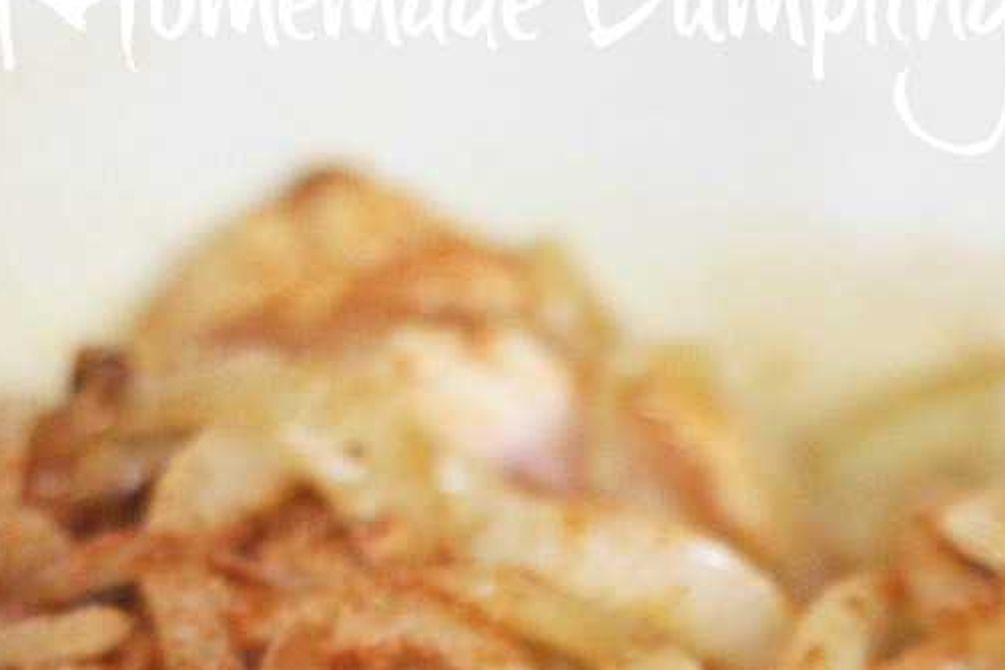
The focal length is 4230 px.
What depth would a depth sensor at the camera report for the chicken piece located at (472, 354)? 48.3 cm
